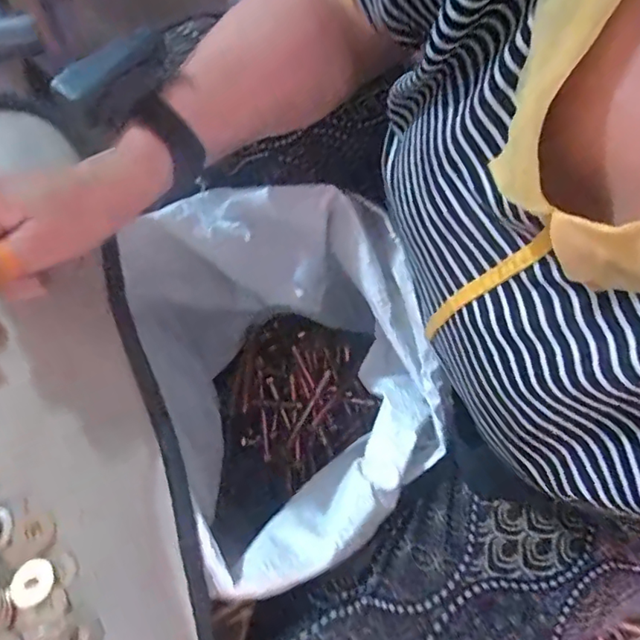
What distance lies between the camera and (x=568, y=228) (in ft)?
0.721

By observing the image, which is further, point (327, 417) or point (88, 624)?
point (327, 417)

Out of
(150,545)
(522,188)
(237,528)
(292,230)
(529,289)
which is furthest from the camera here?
(237,528)

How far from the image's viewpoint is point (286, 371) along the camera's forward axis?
64.3 cm

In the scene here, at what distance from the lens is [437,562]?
0.341 metres

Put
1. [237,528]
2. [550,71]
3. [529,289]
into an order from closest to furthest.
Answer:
[550,71]
[529,289]
[237,528]

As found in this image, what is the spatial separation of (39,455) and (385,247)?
27.7 cm

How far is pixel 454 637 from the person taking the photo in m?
0.312

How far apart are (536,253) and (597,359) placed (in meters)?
0.060

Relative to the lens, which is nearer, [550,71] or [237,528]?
[550,71]

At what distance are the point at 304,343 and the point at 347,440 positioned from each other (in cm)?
12.2

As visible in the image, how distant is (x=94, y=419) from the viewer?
1.076 ft

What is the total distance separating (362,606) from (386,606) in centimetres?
1.4

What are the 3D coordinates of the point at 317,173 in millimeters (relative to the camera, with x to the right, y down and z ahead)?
(-2, -122, 453)

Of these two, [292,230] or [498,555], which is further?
[292,230]

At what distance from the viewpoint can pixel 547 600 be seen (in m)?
0.331

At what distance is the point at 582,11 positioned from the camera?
199 millimetres

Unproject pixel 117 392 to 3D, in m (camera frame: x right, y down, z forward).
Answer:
(-0.124, 0.044, 0.332)

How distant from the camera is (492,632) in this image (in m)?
0.319

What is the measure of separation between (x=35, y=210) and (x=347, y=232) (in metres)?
0.231

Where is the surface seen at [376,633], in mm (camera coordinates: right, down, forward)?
(32, 178, 309)

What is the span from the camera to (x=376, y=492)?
0.354m

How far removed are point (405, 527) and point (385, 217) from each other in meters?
0.227
